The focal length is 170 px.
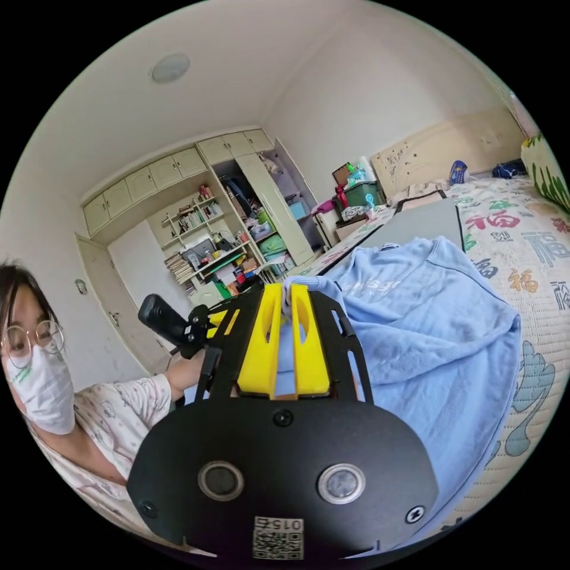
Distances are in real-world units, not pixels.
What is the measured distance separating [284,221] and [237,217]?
36.18 inches

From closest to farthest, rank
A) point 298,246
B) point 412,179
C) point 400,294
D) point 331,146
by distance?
point 400,294, point 412,179, point 331,146, point 298,246

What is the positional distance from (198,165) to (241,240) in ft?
5.985

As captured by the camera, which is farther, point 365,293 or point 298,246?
point 298,246

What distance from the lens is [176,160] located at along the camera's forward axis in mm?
2267

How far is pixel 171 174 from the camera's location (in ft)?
7.459

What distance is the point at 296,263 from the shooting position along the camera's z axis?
131.58 inches

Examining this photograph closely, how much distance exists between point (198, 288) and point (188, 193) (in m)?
2.140

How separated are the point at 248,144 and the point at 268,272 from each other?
111.78 inches

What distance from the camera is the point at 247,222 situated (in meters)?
2.999

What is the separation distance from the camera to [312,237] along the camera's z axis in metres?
3.588

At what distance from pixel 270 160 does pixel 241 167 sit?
2.346 feet

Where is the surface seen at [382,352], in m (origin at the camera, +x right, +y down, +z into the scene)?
(0.156, 0.100, 0.236)

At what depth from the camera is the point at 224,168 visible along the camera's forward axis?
2.756m

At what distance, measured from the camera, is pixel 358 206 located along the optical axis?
2.059m

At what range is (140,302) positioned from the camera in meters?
2.653

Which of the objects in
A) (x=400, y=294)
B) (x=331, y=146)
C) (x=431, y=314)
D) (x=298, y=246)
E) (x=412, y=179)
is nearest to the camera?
(x=431, y=314)

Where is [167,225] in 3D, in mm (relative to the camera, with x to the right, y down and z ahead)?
(-2490, -1345, 2860)

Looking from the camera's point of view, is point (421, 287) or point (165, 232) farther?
point (165, 232)

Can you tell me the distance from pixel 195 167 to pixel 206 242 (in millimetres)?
1551

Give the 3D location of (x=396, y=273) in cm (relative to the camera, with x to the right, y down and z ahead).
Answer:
(31.6, -4.8, 41.9)

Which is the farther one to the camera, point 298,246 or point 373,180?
point 298,246

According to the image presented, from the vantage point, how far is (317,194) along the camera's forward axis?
3.018 meters
